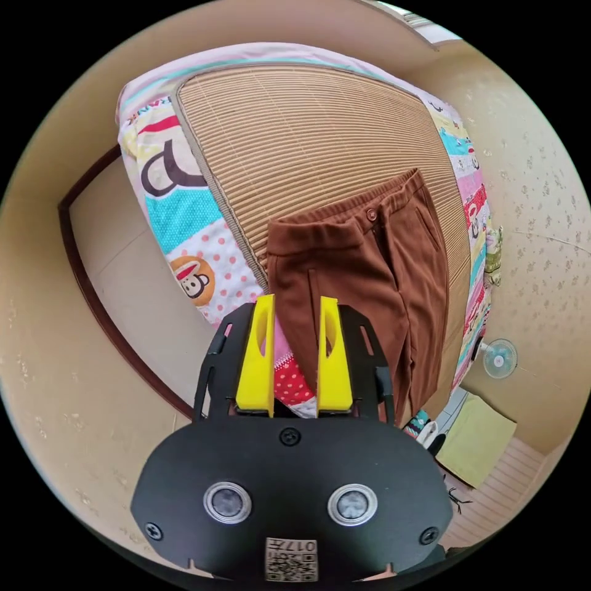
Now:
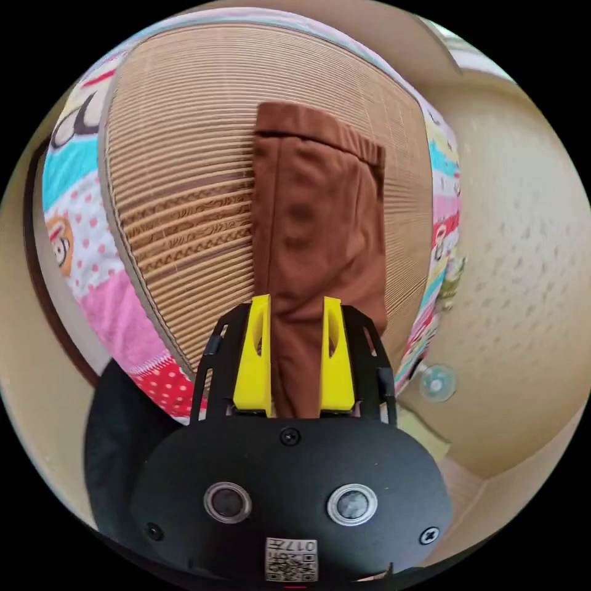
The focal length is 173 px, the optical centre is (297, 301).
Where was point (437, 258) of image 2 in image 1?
[475, 235]
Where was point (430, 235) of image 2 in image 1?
[463, 217]
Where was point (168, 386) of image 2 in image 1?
[295, 376]
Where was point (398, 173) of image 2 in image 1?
[425, 174]
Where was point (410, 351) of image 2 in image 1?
[469, 330]
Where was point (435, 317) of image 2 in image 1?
[487, 292]
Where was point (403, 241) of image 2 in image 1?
[442, 230]
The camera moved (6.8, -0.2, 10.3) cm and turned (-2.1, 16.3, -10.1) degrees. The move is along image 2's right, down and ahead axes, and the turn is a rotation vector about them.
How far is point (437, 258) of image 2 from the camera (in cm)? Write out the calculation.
Same point in image 1: (475, 235)
Lens distortion: too large to triangulate
Depth ≈ 67.6 cm
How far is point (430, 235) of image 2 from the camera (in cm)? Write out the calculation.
Same point in image 1: (463, 217)
Lens distortion: too large to triangulate
Depth ≈ 52.1 cm
